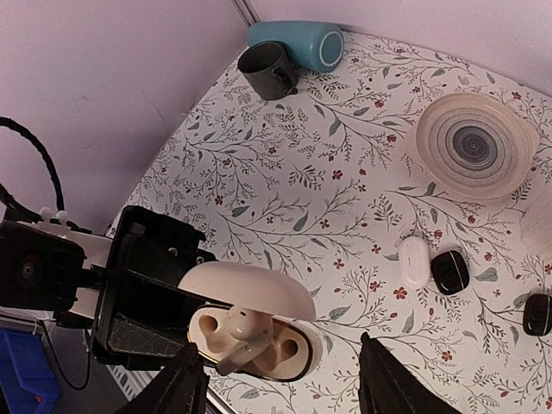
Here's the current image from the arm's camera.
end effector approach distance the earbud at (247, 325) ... 6 millimetres
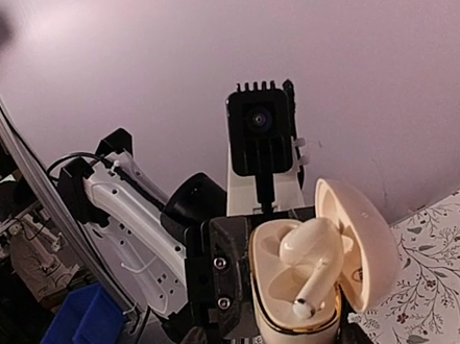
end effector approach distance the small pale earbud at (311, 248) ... 14 millimetres
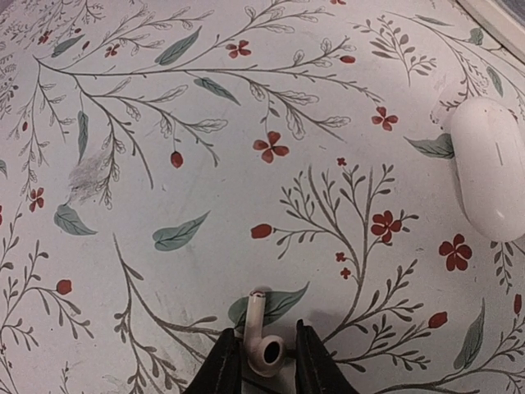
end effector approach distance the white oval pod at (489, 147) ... 24 millimetres
